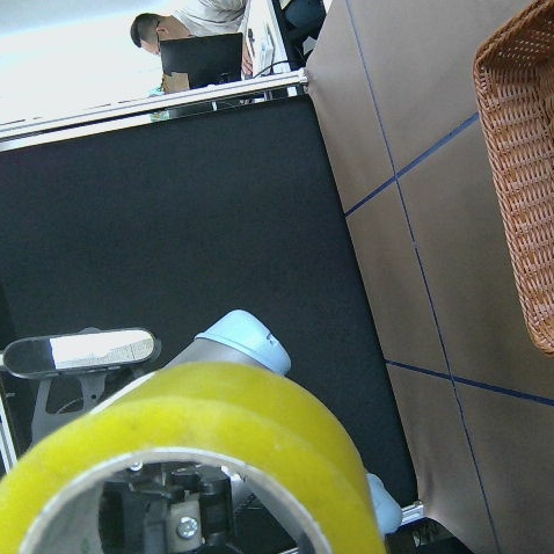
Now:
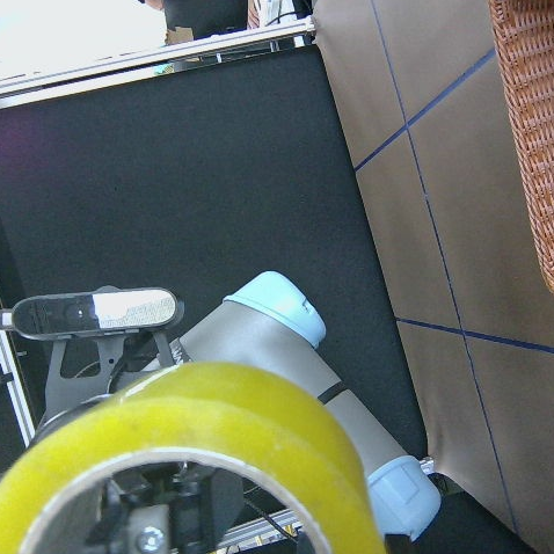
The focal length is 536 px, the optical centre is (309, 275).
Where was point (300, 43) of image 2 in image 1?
[293, 93]
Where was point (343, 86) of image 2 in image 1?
[334, 135]
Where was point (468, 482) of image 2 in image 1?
[458, 528]
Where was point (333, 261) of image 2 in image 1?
[323, 303]
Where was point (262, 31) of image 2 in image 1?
[256, 82]
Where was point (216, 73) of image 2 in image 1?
[211, 120]
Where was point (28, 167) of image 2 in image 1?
[24, 209]
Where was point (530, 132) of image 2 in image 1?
[513, 195]
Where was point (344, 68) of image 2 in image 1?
[336, 119]
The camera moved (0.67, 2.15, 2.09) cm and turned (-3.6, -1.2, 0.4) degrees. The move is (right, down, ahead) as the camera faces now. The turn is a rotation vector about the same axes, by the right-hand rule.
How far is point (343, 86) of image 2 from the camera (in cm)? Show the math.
Match in image 1: (334, 135)
Lens distortion: small
Corrected for the turn = (334, 135) rotated by (3.6, 1.2, -0.4) degrees = (345, 98)
Disparity in y = 98 - 86 = 12 px
Pixels from centre = 98 - 275 = -177 px
Depth = (focal length * move down - pixels from centre * move ahead) / disparity = (536 * 2.15 - (-177) * 2.09) / 12 = (1152.4 - (-369.93)) / 12 = 1522.33 / 12 = 126.9 cm
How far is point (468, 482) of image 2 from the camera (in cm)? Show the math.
Match in image 1: (458, 528)
Lens distortion: small
Corrected for the turn = (458, 528) rotated by (3.6, 1.2, -0.4) degrees = (468, 488)
Disparity in y = 488 - 482 = 6 px, too small to triangulate
Depth by eye: about 119.6 cm
